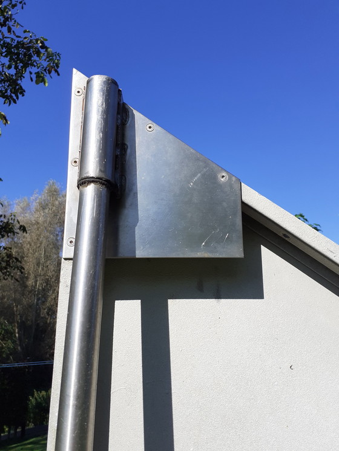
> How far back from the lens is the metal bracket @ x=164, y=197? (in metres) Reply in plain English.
Measured from the camera, the metal bracket @ x=164, y=197 is 1.109 metres away.
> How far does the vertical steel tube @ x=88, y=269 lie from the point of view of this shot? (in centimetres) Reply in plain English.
The vertical steel tube @ x=88, y=269 sits 98.3 centimetres from the camera.
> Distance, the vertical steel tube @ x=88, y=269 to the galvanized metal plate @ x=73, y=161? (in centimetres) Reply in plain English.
Straight-line distance, the vertical steel tube @ x=88, y=269 to the galvanized metal plate @ x=73, y=161: 24.5 centimetres.
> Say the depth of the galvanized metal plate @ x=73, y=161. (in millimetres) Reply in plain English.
In this image, the depth of the galvanized metal plate @ x=73, y=161 is roughly 1124 millimetres.
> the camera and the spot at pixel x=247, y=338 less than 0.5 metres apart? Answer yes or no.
No
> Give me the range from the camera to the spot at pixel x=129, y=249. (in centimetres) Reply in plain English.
Seen from the camera, the spot at pixel x=129, y=249 lies at a depth of 108.1 centimetres.
